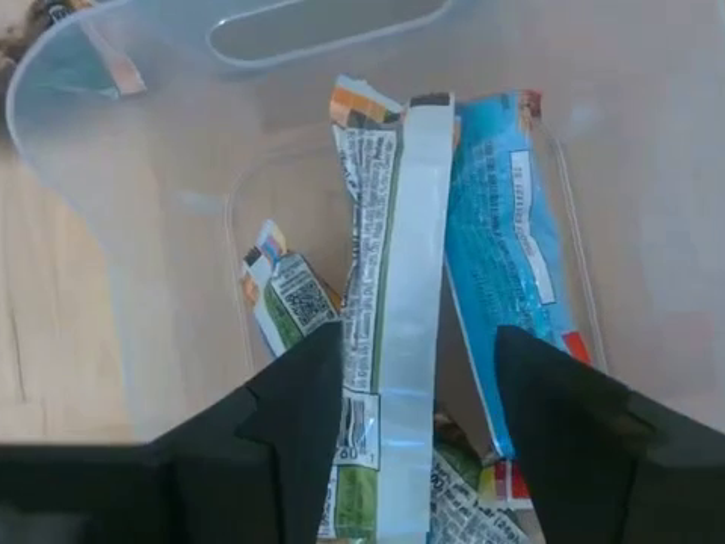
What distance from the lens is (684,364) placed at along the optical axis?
0.14 metres

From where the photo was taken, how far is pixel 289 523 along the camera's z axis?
64 mm

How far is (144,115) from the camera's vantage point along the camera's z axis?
18.7cm

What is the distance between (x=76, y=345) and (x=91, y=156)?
72mm

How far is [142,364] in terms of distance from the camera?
0.18 m

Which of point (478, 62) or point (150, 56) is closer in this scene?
point (478, 62)

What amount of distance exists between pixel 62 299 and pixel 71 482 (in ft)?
0.59

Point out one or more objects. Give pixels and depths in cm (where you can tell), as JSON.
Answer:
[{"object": "silvery-green bar", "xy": [399, 304]}, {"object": "blue bar", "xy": [505, 227], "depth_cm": 12.5}]

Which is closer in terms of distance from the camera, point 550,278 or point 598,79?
point 550,278

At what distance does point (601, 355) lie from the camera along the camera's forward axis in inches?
5.91

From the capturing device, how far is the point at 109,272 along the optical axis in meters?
0.19

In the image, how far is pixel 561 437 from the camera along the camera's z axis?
0.08 metres

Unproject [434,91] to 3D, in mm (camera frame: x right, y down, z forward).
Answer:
(25, -61, 166)

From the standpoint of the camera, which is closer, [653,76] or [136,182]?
[653,76]

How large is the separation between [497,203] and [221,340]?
10.7 cm

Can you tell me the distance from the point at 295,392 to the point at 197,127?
0.14 m

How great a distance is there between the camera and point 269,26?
0.573ft

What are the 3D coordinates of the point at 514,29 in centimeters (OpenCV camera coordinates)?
(5.1, -8.1, 16.2)
